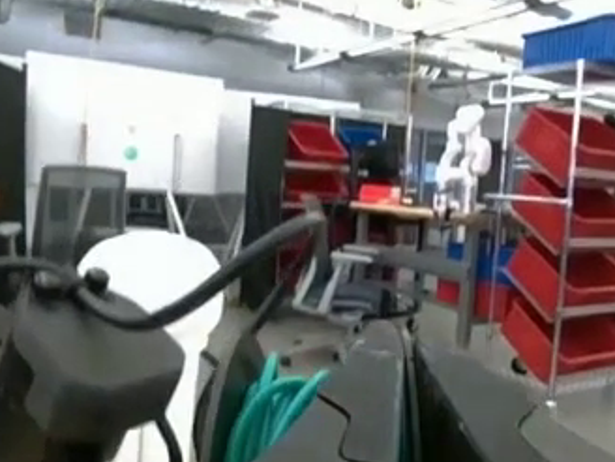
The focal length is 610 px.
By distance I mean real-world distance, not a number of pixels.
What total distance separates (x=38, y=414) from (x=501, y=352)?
3339mm

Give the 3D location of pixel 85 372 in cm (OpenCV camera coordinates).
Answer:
(-8.5, 5.5, 23.8)

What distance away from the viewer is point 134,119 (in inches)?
182.55

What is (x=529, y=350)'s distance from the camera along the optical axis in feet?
9.588

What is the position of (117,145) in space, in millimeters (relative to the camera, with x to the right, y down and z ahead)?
(-1392, -625, 4578)

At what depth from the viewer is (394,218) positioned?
13.004ft

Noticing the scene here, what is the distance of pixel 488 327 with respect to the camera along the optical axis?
3320mm

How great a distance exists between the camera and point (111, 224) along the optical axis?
376.5cm

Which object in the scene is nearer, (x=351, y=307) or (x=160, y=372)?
(x=160, y=372)

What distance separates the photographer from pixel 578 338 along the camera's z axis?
2908 mm

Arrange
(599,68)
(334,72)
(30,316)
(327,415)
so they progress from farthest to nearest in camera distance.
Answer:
(334,72) → (599,68) → (30,316) → (327,415)

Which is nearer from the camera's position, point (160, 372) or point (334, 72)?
point (160, 372)

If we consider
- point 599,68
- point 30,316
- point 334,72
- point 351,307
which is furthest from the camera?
point 334,72

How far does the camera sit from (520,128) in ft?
9.881

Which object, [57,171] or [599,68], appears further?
[57,171]

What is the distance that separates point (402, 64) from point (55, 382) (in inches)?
232.05

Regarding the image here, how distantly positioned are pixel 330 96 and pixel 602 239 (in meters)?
3.441

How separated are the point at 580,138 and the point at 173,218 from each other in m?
3.159

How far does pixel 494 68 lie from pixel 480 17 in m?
0.705

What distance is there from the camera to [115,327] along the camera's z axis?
26.2 centimetres

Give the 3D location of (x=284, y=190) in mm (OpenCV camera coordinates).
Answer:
(-168, -302, 4627)

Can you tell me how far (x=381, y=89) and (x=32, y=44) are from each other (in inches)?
120.77

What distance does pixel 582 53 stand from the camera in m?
2.724
